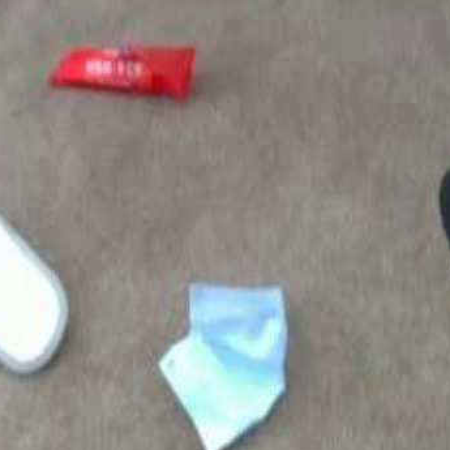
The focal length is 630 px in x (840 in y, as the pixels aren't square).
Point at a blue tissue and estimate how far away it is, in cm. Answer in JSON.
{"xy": [226, 368], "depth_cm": 53.2}
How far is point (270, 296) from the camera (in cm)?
52.7
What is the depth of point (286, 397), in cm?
53.3
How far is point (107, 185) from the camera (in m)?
0.763
